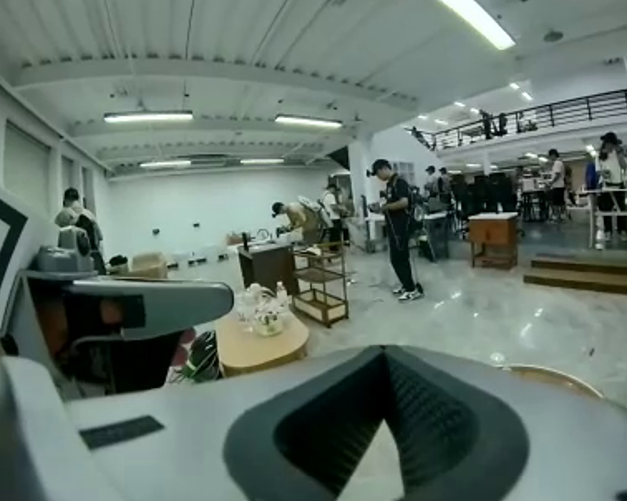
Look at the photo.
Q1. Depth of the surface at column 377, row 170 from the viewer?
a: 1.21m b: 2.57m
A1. b

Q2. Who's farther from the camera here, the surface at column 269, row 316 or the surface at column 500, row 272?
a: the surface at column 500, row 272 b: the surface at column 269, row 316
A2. a

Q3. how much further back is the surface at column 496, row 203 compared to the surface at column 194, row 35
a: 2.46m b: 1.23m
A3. b

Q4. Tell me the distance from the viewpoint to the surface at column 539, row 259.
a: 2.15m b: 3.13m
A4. a

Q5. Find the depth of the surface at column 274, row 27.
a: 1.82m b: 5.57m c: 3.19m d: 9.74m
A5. a

